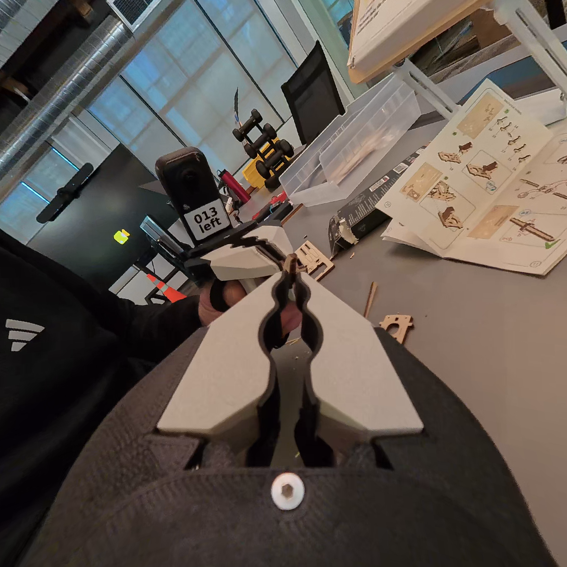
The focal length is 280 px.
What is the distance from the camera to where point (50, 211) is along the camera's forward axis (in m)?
3.35

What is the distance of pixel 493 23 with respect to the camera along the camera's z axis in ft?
8.18

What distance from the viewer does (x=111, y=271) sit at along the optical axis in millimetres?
3697

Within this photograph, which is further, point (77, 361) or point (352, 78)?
point (352, 78)

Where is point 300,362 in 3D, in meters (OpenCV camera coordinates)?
(0.020, 0.093, 0.312)

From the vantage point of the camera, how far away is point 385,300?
11.31 inches

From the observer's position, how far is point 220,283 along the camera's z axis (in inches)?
8.61

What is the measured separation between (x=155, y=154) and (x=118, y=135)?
0.54m

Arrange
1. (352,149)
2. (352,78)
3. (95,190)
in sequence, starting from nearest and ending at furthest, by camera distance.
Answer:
1. (352,78)
2. (352,149)
3. (95,190)

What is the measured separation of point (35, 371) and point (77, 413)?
5.0 cm

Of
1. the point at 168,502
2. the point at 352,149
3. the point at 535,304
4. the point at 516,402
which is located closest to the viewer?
the point at 168,502

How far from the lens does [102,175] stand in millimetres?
3402

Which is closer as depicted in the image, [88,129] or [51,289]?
[51,289]

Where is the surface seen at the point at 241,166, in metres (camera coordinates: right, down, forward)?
(-0.715, -1.972, 4.901)

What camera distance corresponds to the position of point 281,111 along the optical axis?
15.821ft

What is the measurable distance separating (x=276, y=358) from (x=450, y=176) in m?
0.28

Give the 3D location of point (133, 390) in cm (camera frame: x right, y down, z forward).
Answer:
(-3.9, 2.8, 7.2)

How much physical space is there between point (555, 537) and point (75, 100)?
16.876 feet

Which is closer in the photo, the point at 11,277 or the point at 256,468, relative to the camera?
the point at 256,468

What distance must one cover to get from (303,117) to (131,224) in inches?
107.83

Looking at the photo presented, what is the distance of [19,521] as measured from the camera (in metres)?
0.18

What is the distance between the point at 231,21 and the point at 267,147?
14.363 feet

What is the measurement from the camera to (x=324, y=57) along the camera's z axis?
145.8cm
